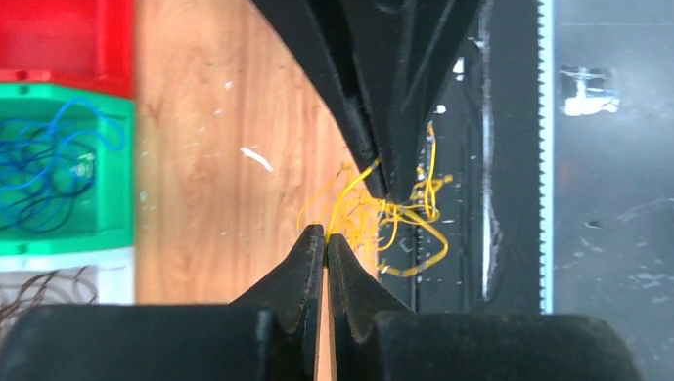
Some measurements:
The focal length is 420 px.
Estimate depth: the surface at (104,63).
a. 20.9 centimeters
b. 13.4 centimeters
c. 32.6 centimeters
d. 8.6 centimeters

c

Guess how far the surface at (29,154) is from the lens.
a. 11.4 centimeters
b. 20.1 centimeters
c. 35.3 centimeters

c

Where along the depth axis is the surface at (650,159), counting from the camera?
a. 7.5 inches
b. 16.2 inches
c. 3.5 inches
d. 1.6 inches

b

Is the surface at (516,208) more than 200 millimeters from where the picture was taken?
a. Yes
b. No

a

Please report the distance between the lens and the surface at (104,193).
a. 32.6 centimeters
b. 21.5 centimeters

a

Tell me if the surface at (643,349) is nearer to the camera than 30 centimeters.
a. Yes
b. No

b

